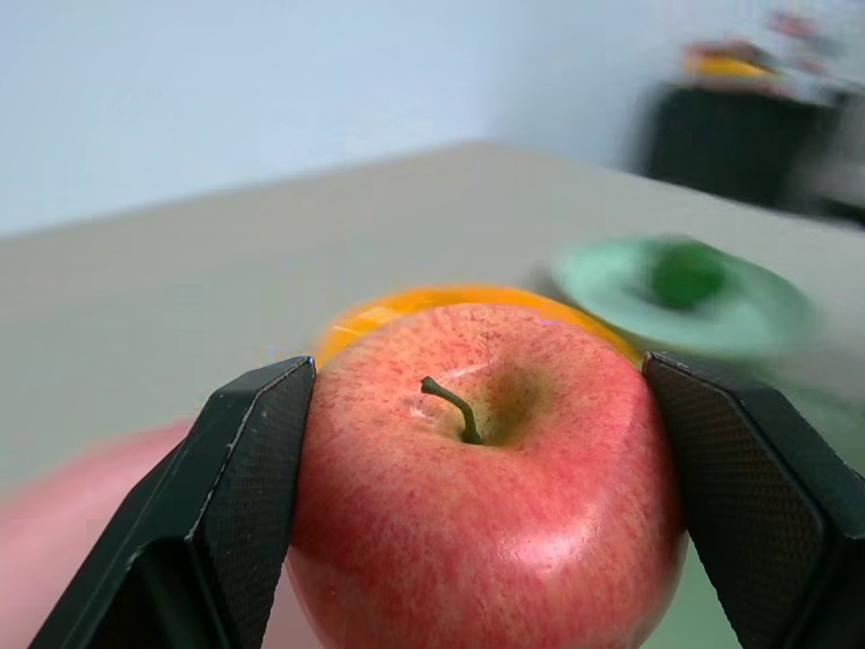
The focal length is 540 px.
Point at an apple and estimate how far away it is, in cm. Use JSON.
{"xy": [535, 537], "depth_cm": 6.8}
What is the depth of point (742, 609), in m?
0.069
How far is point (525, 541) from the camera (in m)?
0.067
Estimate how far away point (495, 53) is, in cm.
87.1
